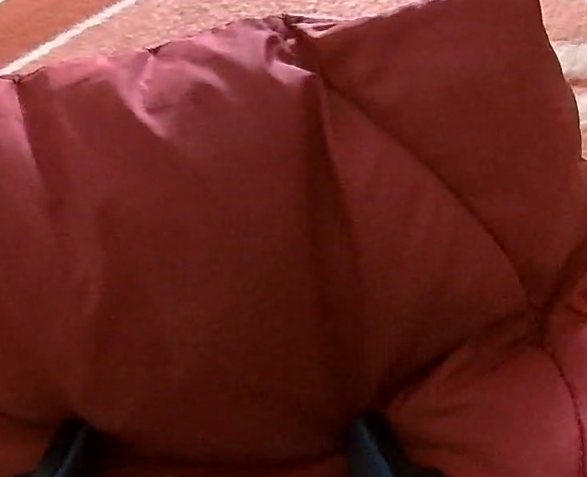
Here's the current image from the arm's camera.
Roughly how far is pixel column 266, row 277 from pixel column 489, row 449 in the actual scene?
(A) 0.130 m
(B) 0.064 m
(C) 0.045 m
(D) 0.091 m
B
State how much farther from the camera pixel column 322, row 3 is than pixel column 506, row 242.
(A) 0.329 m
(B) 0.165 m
B
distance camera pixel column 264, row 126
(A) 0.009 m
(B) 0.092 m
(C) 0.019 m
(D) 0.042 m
B
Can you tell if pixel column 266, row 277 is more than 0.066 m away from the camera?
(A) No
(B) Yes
B
